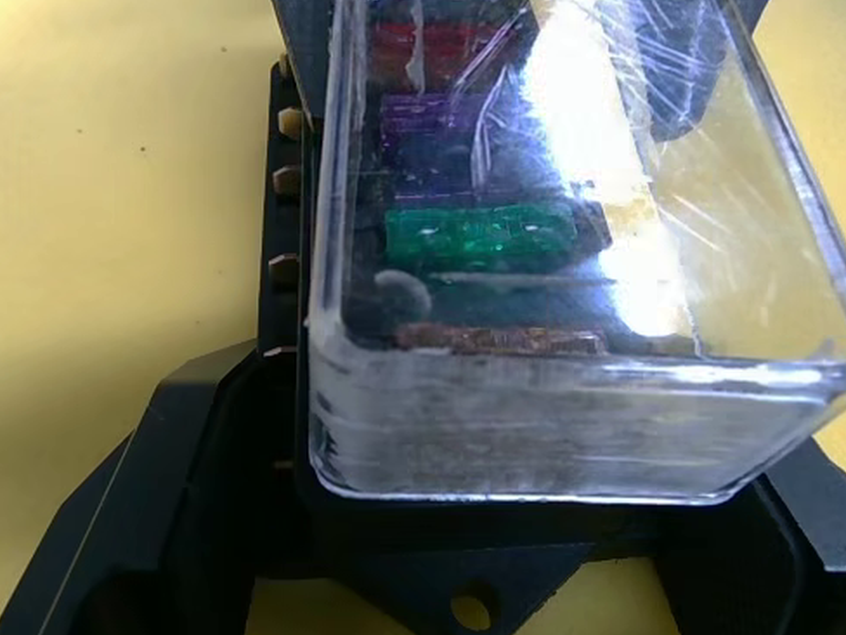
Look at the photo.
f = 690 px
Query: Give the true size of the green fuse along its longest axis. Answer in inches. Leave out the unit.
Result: 0.7
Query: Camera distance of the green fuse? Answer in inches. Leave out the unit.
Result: 2.4
